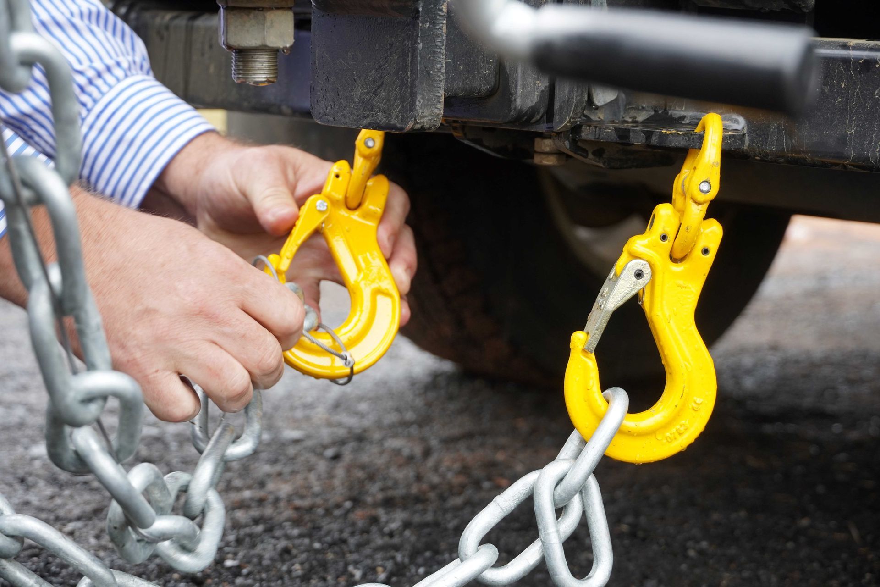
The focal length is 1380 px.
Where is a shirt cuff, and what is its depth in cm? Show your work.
Position in the image: (134, 137)
Endpoints: (94, 188), (172, 93)
Span in pixels = sqrt((172 - 94)**2 + (188 - 93)**2) = 123 px
Physical span ~ 7.3 cm
Distance from the camera = focal length * physical span / span in pixels = 1380 * 7.3 / 123 = 81.9 cm
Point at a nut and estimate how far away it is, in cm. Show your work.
Position in the image: (256, 28)
Endpoints: (220, 27), (292, 29)
Span in pixels = sqrt((292 - 220)**2 + (29 - 27)**2) = 72 px
Physical span ~ 3.6 cm
Distance from the camera = focal length * physical span / span in pixels = 1380 * 3.6 / 72 = 69.0 cm
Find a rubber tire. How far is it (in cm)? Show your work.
Position in the image: (534, 272)
Endpoints: (418, 244), (738, 314)
Span in pixels = sqrt((738 - 418)**2 + (314 - 244)**2) = 328 px
Physical span ~ 24.1 cm
Distance from the camera = focal length * physical span / span in pixels = 1380 * 24.1 / 328 = 101.4 cm
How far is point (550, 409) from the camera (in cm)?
116.0
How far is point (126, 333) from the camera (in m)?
0.642
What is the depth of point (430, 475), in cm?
99.2
